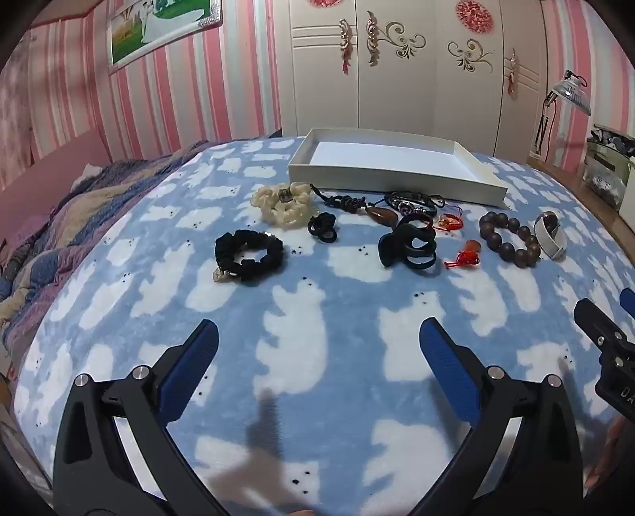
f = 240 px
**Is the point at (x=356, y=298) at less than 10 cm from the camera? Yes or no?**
No.

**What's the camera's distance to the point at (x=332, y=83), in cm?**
The point at (x=332, y=83) sits about 98.5 cm away.

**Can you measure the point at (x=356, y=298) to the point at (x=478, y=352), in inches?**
It's about 4.2 in.

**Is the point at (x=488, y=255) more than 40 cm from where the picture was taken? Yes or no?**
No.

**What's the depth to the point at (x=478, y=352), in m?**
Maybe 0.142 m.

